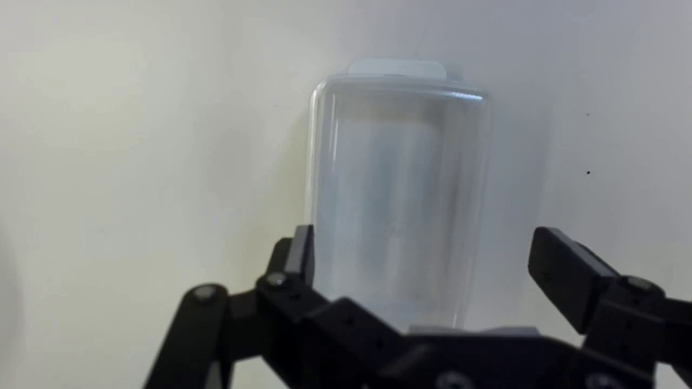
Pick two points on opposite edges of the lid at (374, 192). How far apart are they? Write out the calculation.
True size ≈ 11.7 cm
Edges: (306, 189), (481, 198)
Apparent size = √((481 - 306)² + (198 - 189)²) = 175 px
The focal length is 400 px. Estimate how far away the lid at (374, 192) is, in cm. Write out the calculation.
Distance = focal length × true size / apparent size = 400 × 11.7 / 175 = 26.7 cm
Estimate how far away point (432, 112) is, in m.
0.251
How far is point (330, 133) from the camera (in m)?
0.257
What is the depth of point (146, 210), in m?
0.275
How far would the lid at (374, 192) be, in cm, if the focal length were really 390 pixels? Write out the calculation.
Distance = focal length × true size / apparent size = 390 × 11.7 / 175 = 26.1 cm
